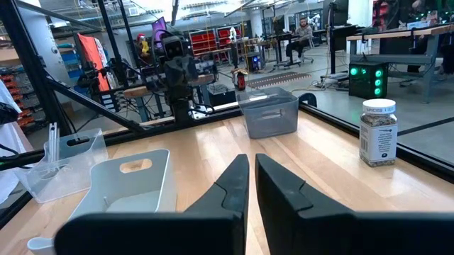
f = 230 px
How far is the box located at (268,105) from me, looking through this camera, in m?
0.611 m
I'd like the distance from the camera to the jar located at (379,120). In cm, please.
36.5 cm
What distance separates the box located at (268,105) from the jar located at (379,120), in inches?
11.2 in
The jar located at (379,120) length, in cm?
11.3 cm
